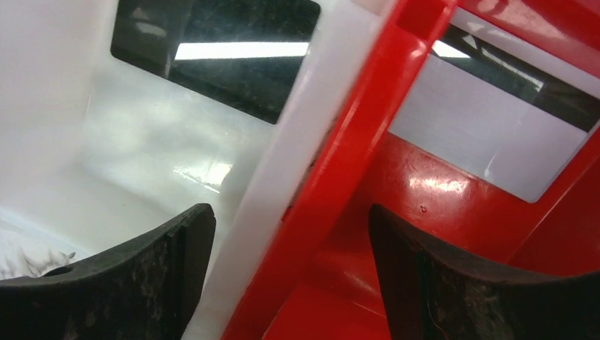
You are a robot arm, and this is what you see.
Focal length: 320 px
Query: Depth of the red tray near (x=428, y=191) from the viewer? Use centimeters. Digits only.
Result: 14.9
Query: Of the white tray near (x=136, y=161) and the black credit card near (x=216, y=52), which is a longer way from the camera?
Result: white tray
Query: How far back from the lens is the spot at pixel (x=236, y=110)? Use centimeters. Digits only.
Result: 14.9
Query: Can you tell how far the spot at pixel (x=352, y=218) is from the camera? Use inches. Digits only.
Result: 6.2
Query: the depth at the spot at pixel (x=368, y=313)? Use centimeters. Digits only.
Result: 17.4
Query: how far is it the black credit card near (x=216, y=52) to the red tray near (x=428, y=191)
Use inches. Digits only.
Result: 4.6
